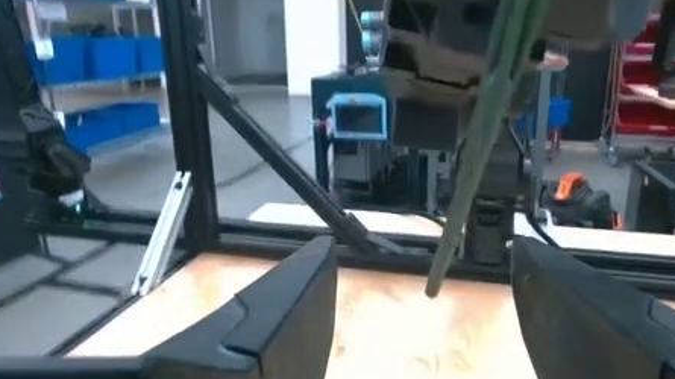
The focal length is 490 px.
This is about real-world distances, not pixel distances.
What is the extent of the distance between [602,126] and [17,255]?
13.147 feet

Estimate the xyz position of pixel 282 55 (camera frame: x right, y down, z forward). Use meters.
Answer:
(-0.550, -1.384, 5.049)

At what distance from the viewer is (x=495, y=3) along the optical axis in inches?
5.08

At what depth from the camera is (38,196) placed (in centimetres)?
72.0

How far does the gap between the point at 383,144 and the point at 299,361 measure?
9.043 feet

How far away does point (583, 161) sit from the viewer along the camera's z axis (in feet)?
11.592

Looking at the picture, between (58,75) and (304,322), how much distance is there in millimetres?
3791

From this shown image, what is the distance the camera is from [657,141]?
3485mm

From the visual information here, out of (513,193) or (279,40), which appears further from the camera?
(279,40)

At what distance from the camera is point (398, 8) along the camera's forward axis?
0.481 feet

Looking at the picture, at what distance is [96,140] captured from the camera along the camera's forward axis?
12.505 ft

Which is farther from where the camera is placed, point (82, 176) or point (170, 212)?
point (82, 176)

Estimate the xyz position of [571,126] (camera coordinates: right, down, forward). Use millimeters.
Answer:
(1934, -520, 3862)

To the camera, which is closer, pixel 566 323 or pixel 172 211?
pixel 566 323

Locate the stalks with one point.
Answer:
[470,175]

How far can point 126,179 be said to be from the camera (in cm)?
361.6

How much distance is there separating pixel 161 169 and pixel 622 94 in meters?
3.577

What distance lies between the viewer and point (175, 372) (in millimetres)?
39
